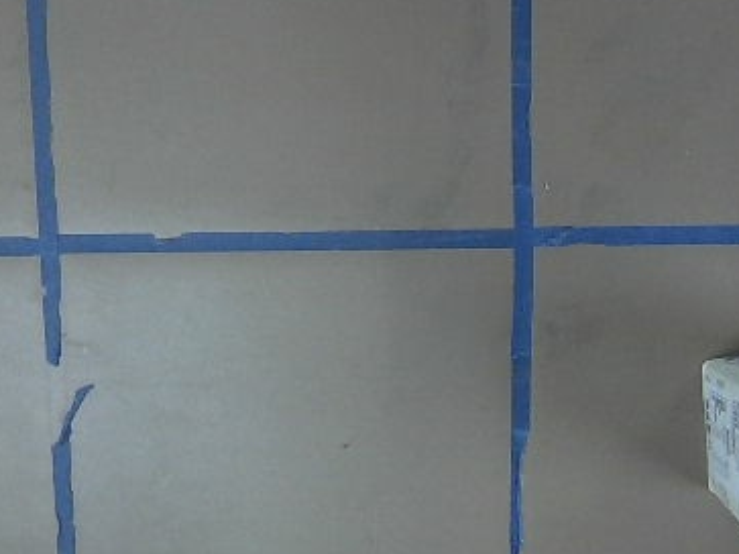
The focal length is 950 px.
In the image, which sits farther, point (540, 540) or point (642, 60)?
point (540, 540)

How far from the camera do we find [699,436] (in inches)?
19.39

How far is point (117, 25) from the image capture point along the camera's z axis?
48.1 centimetres

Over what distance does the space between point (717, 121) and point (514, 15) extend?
0.116 m

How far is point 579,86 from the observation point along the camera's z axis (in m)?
0.472

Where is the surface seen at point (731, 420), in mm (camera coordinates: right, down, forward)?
(172, 68, 442)

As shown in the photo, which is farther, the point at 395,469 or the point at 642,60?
the point at 395,469

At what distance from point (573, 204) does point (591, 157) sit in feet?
0.083

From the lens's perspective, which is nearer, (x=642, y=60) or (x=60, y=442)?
(x=642, y=60)

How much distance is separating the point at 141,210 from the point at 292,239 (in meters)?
0.079

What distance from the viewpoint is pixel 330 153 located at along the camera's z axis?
1.587ft

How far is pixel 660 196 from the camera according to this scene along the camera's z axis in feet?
1.565

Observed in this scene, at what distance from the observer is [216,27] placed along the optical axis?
0.478 metres

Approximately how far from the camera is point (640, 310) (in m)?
0.486

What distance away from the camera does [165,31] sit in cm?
48.0

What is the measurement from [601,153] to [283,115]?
6.39 inches

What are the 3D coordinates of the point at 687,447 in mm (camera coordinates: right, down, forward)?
(168, 90, 494)

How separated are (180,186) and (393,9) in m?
0.141

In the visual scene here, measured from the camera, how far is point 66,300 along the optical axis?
0.502 metres

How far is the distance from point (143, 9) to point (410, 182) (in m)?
0.159

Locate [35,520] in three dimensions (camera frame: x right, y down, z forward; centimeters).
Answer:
(-18.0, 13.1, 52.0)
